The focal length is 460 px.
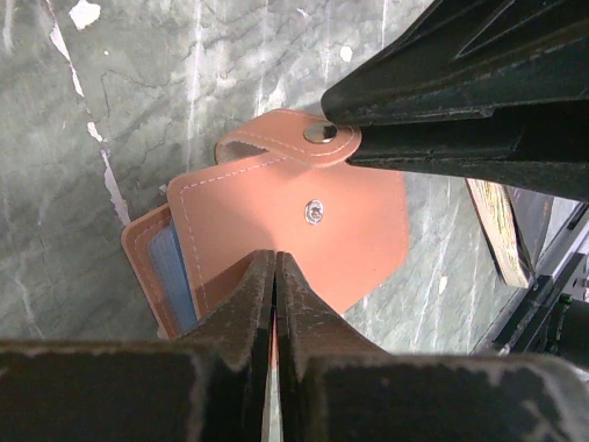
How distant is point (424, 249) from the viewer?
265mm

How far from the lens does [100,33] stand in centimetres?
12.2

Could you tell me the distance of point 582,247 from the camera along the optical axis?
0.531 meters

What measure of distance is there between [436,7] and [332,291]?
10.4 centimetres

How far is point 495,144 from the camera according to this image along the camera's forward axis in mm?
109

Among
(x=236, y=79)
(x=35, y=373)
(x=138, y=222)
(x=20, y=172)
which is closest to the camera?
(x=35, y=373)

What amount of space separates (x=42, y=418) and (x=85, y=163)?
0.105m

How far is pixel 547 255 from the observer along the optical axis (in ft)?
1.524

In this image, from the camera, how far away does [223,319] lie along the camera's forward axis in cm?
9.0

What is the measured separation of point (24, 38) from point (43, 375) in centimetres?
10.7

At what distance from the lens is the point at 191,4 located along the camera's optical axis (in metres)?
0.140

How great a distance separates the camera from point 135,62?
0.427ft

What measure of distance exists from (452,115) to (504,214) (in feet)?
0.708

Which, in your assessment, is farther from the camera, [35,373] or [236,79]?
[236,79]

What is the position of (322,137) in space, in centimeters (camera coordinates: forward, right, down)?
(13.0, 0.8, -2.4)

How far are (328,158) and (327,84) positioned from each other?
0.076 meters

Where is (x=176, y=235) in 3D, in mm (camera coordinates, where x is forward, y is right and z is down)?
(134, -35, 4)

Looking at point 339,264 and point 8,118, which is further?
point 339,264

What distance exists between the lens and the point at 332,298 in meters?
0.177

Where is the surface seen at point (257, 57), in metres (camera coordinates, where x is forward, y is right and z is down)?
(0.162, -0.013, -0.059)

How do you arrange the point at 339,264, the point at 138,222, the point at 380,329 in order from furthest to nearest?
1. the point at 380,329
2. the point at 339,264
3. the point at 138,222

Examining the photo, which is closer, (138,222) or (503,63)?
(503,63)

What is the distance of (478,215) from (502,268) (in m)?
0.055
